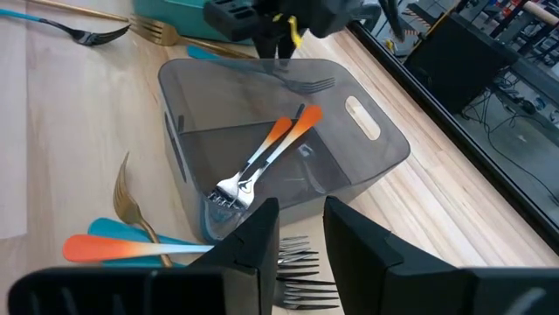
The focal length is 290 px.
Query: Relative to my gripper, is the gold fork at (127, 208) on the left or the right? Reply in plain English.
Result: Horizontally, the gold fork at (127, 208) is offset from the gripper to the left.
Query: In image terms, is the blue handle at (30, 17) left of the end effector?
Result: Yep.
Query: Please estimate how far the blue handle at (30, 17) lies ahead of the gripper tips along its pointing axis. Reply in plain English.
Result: Counting only the direction the gripper points, the blue handle at (30, 17) is ahead of the jaw tips by 245 millimeters.
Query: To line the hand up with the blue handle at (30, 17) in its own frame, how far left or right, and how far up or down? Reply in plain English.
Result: The sideways and vertical offset from the gripper's axis to the blue handle at (30, 17) is 280 millimeters to the left and 91 millimeters up.
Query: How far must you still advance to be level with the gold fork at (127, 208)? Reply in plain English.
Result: The gold fork at (127, 208) lies ahead of the gripper tips, along the gripper axis, by 94 millimeters.
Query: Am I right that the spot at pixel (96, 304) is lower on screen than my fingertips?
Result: Yep.
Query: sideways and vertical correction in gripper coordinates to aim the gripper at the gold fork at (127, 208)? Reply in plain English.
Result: In the end effector's frame, pointing the fingers straight at the gold fork at (127, 208) calls for a shift of 126 millimeters to the left and 56 millimeters down.
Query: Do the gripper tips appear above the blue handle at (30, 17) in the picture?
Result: Nope.
